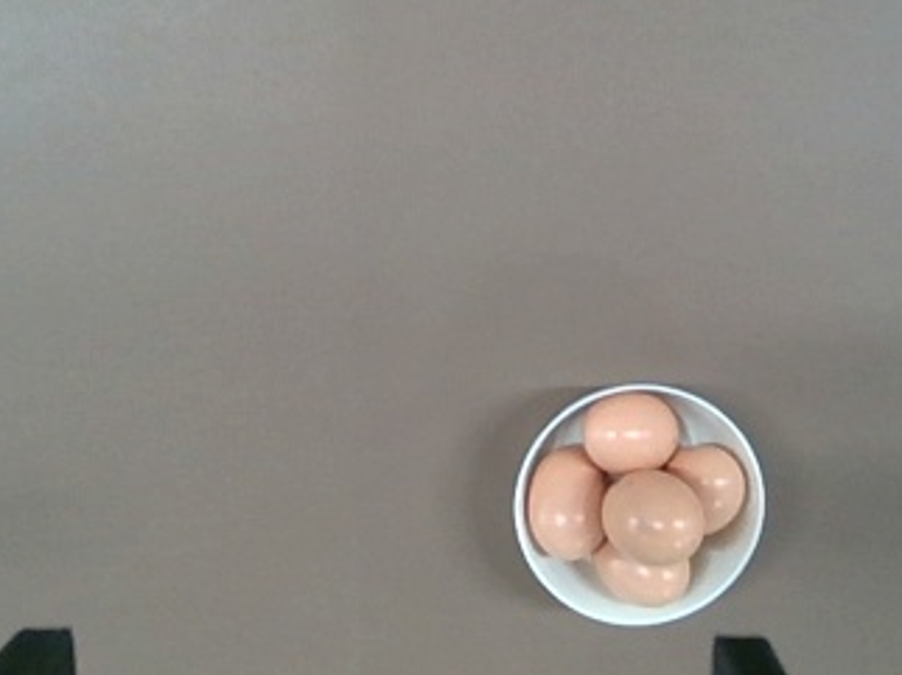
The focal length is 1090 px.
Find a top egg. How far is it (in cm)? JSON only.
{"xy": [631, 427], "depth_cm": 50.4}
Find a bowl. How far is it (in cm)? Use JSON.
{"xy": [726, 553], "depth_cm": 52.1}
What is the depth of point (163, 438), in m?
0.55
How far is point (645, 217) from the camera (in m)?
0.54
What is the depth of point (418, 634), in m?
0.57
